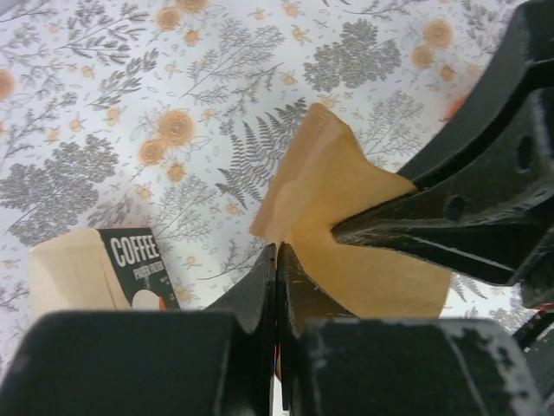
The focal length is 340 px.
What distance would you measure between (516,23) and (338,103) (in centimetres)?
36.0

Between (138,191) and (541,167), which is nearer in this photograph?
(541,167)

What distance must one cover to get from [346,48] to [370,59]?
0.110 ft

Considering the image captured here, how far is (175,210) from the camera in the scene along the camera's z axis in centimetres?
41.0

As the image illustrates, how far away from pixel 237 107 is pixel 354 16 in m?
0.198

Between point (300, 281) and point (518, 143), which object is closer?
point (518, 143)

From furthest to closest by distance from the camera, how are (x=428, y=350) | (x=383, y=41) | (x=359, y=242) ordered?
(x=383, y=41)
(x=359, y=242)
(x=428, y=350)

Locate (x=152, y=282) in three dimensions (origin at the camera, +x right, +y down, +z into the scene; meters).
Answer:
(-0.135, 0.077, 0.352)

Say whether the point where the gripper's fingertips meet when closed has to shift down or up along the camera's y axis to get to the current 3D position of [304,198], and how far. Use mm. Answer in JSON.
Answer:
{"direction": "up", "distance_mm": 24}

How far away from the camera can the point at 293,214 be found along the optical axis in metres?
0.155

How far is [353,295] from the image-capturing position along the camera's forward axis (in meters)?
0.170

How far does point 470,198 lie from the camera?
10.1 cm

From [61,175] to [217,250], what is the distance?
0.685 ft

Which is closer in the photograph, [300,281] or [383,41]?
[300,281]

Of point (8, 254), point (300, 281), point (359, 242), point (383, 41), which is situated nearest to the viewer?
point (300, 281)

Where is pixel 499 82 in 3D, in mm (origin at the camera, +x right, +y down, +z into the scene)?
(60, -35, 92)

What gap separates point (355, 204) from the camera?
0.152 metres

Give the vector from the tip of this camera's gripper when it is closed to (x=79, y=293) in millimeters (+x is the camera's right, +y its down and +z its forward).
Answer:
(-165, 50, 127)

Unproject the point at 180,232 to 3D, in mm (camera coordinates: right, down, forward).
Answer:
(-123, 29, 409)

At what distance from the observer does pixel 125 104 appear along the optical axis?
0.415 meters

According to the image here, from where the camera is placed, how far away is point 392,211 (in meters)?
0.135

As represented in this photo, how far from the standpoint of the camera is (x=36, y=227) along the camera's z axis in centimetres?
39.8

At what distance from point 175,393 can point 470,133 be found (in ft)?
0.356

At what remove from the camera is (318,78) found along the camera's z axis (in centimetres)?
43.4

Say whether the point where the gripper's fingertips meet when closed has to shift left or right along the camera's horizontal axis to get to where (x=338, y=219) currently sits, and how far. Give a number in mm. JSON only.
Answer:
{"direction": "right", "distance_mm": 29}

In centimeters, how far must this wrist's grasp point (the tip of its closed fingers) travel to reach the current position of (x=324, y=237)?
3.4

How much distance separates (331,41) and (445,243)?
0.379m
